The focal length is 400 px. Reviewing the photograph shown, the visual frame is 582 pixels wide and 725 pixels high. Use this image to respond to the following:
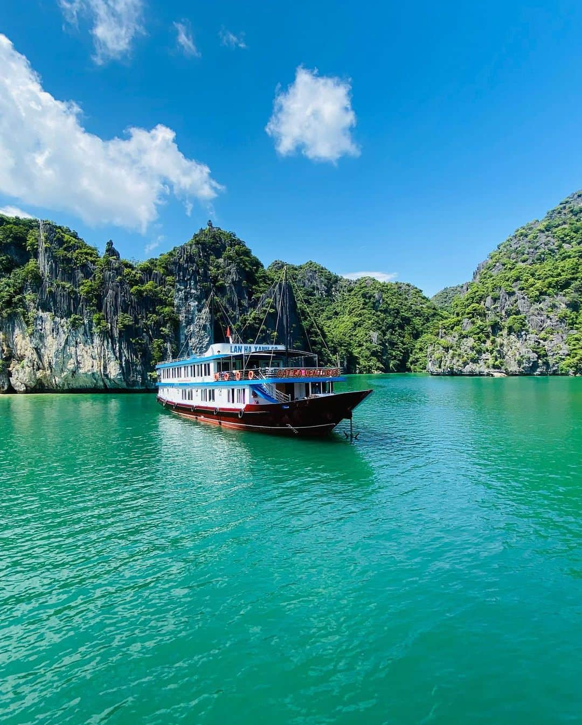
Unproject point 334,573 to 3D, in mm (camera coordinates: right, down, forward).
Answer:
(1113, 5362, 10070)

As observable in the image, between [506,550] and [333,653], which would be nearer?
[333,653]

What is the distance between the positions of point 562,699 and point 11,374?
82183 millimetres

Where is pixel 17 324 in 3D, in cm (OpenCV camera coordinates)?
(-4794, -666, 6962)

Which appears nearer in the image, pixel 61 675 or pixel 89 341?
pixel 61 675

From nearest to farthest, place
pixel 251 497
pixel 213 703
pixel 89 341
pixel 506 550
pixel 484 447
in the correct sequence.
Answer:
pixel 213 703, pixel 506 550, pixel 251 497, pixel 484 447, pixel 89 341

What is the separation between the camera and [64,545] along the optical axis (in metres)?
11.7

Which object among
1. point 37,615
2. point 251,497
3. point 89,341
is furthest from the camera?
point 89,341

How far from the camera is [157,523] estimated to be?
13.2 metres

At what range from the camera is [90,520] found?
13555 millimetres

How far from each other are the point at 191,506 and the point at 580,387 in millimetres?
75982

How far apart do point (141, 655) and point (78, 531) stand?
6659 millimetres

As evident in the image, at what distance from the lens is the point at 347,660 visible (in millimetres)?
7266

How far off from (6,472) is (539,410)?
44.7 metres

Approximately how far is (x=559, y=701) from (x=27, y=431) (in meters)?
35.6

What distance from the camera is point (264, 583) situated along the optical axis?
9.70 meters

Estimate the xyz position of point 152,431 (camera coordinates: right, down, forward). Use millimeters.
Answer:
(-11021, 5521, 31672)

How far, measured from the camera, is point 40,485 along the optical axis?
1761 cm

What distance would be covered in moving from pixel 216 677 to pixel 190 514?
24.6 ft

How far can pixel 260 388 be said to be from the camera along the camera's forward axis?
2777cm

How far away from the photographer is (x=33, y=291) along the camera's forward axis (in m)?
70.2

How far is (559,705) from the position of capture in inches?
247

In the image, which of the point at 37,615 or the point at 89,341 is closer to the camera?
the point at 37,615
